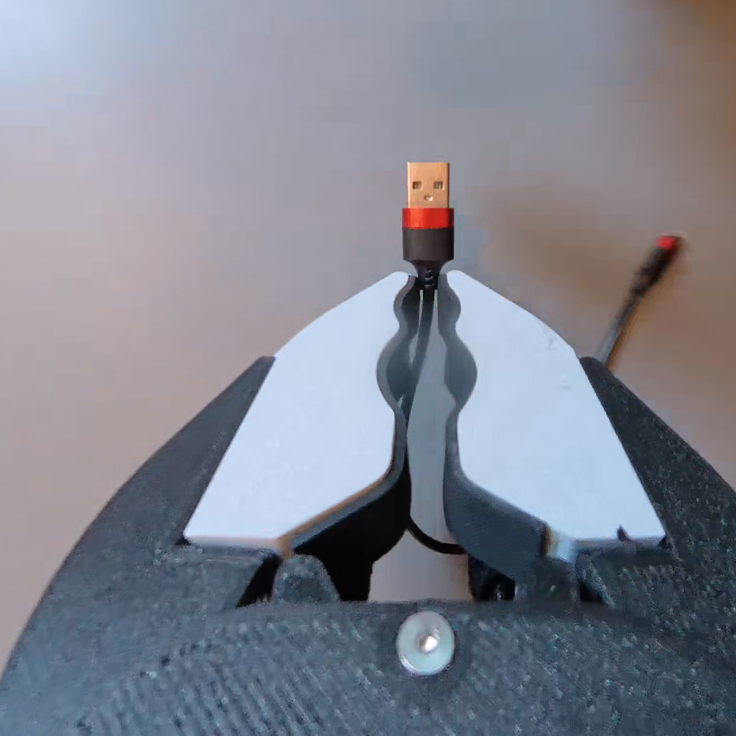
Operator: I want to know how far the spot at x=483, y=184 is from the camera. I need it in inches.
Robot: 6.9 inches
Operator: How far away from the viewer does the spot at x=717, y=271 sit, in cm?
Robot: 18.9 centimeters
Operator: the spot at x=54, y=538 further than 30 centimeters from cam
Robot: no
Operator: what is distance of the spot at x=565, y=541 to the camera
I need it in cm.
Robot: 6.4 centimeters
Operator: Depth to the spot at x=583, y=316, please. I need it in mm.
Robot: 186 millimeters
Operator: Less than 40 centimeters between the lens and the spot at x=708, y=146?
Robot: yes
